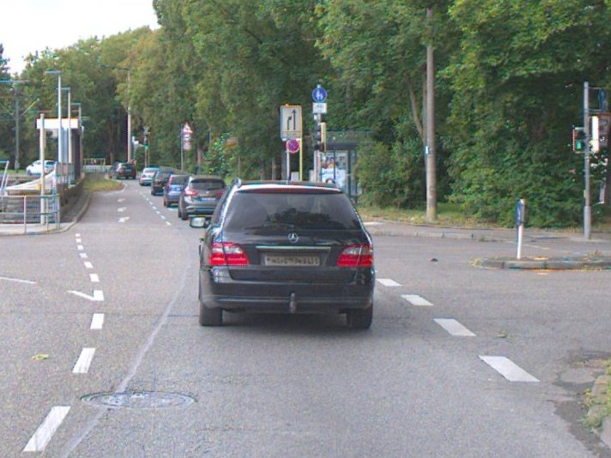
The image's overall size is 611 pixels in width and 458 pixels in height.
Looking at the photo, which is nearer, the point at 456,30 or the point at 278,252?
the point at 278,252

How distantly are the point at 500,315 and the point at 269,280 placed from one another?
405cm

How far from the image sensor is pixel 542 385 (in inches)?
428

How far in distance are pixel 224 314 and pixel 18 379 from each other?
3.67m

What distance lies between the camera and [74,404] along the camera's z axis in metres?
9.46

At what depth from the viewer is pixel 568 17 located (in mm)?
35390

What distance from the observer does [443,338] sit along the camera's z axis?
13.9 metres

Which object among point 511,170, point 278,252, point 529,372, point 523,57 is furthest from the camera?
point 511,170

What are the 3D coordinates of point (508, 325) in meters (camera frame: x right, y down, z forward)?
(2.18, 0.99, 15.16)

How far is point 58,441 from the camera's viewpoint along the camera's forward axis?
8.08m

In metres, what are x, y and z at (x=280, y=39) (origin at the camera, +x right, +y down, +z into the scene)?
(-1.09, -7.80, 59.43)

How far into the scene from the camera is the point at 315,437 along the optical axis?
856 centimetres

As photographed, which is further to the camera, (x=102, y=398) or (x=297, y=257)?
(x=297, y=257)

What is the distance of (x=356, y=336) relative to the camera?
13.9 m

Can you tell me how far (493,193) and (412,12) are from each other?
216 inches

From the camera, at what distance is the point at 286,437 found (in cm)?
836

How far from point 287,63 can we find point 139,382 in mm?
50831

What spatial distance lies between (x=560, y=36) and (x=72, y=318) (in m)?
23.5

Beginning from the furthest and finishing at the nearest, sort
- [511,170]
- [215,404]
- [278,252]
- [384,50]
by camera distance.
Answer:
[384,50] > [511,170] > [278,252] > [215,404]

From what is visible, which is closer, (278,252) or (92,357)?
(92,357)

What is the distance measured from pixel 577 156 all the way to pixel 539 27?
536 centimetres

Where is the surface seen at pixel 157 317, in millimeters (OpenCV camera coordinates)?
(-1628, 929, 15173)

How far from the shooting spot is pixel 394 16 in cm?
4146
